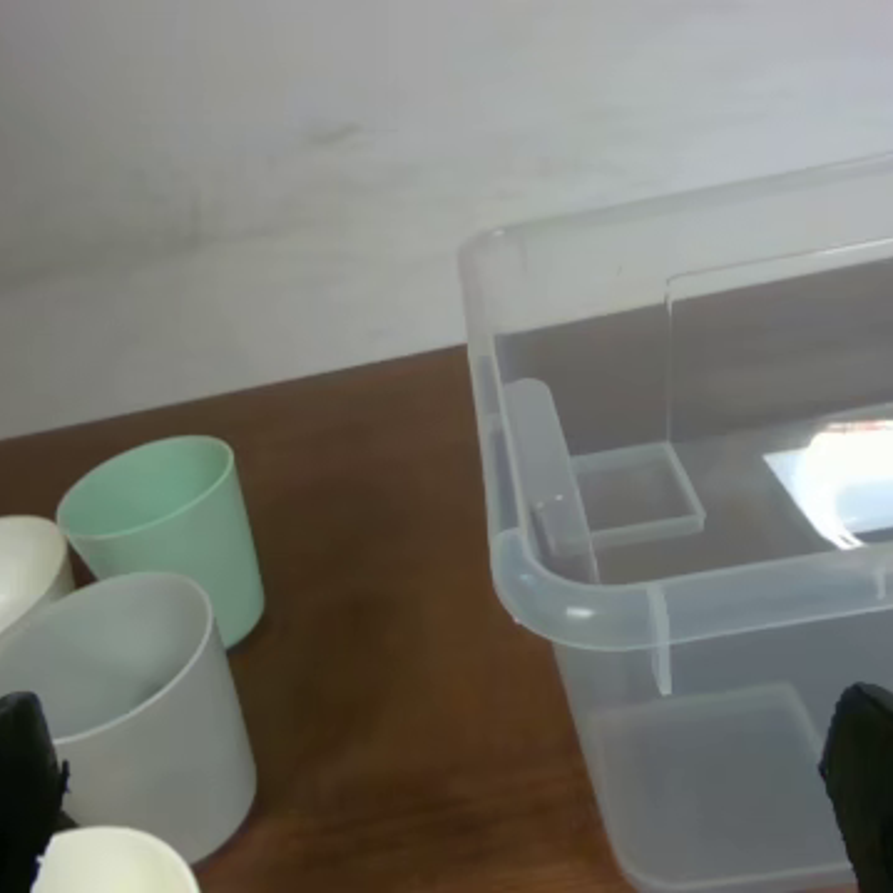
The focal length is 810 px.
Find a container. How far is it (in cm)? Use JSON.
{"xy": [859, 379], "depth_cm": 41.9}
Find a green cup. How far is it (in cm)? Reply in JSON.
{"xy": [162, 486], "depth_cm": 37.6}
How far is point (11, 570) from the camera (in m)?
0.419
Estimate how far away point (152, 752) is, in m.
0.237
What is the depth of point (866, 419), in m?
0.425
